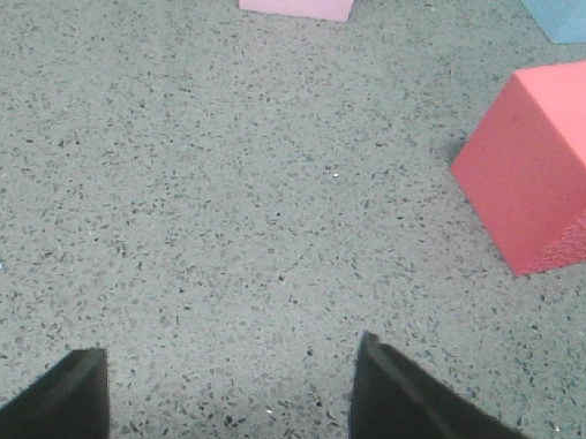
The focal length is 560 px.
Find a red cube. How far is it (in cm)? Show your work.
Position in the image: (535, 167)
Opposite edges: (524, 68), (524, 273)
Size in the image = 273 - 68 = 205 px
Physical size ~ 8.3 cm
Distance = focal length * physical size / size in the image = 560 * 8.3 / 205 = 22.7 cm
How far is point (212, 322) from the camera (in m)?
0.22
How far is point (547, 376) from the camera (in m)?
0.22
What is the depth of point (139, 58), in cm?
29.1
